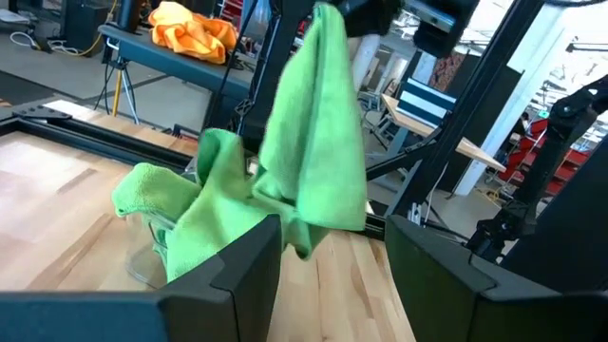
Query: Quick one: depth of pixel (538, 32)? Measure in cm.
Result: It's 344.8 centimetres away.
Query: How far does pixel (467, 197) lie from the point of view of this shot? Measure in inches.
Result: Depth: 175.5 inches.
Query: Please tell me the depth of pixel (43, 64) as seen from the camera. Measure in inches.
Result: Around 118.1 inches.
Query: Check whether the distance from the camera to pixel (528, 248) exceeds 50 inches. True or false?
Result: True
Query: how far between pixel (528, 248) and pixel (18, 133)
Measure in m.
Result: 2.748 metres or so.
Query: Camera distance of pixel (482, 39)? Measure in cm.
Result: About 405.7 centimetres.
